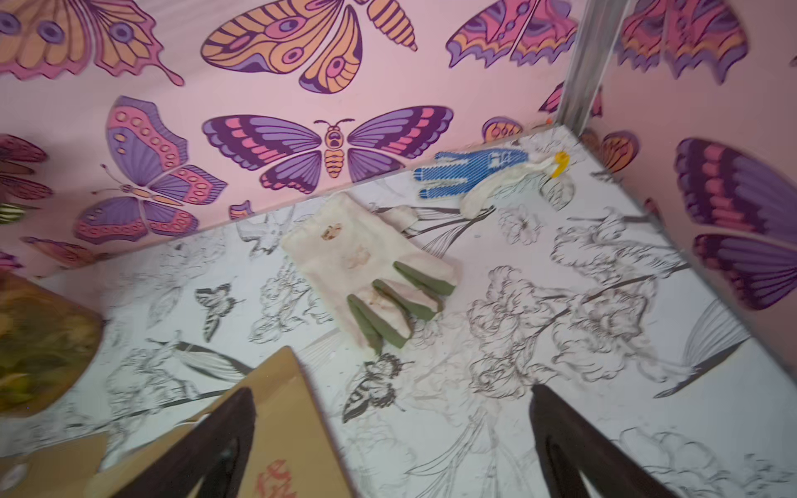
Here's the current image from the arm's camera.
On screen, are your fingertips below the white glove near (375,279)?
Yes.
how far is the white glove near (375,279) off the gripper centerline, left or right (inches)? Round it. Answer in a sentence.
Compared with the fingertips, the white glove near (375,279) sits off to the side by 1 in to the left.
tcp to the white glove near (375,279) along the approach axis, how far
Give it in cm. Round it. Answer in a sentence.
The axial distance from the jaws to the white glove near (375,279) is 25 cm.
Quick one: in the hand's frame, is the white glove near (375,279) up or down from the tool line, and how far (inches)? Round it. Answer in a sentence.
For the arm to point straight at the white glove near (375,279), its up/down shift in the tool frame is 5 in down.
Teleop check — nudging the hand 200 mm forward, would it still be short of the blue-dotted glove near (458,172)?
yes
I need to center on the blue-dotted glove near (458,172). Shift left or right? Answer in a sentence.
Relative to the gripper, the blue-dotted glove near (458,172) is on the right.
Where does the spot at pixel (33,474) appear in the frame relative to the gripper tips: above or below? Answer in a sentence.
In the frame, the spot at pixel (33,474) is below the gripper tips.
